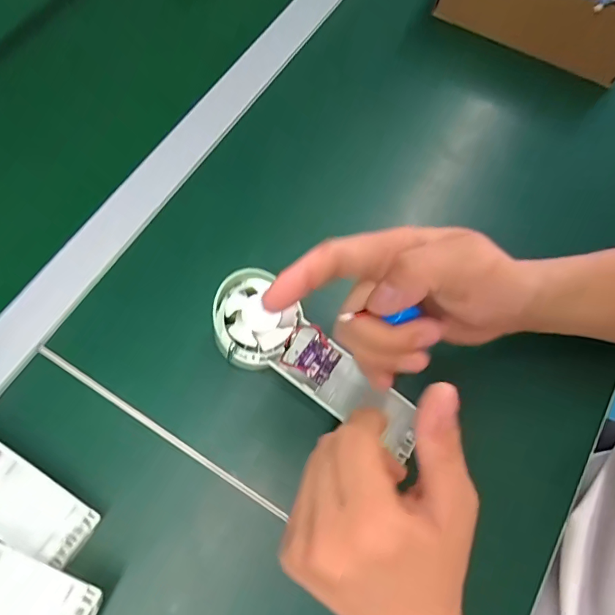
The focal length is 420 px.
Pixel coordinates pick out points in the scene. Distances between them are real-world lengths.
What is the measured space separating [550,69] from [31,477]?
1.956 ft

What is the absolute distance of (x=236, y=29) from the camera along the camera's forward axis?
124.8 cm

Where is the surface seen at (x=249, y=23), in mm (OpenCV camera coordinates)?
(-167, -812, 1210)

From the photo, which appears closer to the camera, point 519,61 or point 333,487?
point 333,487

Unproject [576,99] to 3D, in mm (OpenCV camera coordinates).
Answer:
(329, -255, 517)

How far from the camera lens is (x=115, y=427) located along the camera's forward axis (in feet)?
1.017

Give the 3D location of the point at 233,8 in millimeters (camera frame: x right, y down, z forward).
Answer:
(-209, -840, 1188)

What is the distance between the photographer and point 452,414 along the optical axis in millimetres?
185

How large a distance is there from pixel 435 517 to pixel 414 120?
1.150ft

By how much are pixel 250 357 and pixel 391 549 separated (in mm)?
156

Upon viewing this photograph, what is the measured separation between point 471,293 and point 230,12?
1338 mm

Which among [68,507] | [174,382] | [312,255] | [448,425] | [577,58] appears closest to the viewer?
[448,425]

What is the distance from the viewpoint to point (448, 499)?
19.0 centimetres

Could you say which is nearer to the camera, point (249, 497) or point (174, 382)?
point (249, 497)

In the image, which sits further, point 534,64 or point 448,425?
point 534,64

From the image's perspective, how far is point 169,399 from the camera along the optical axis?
324 mm

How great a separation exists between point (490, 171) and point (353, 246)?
0.528 m

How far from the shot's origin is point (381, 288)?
0.206 metres

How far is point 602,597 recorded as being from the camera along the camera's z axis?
10.26 inches

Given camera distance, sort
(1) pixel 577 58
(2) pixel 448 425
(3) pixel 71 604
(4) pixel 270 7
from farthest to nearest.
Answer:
(4) pixel 270 7, (1) pixel 577 58, (3) pixel 71 604, (2) pixel 448 425

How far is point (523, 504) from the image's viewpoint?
0.385 m

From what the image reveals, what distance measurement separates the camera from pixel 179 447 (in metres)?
0.305

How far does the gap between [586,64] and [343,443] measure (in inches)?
18.29
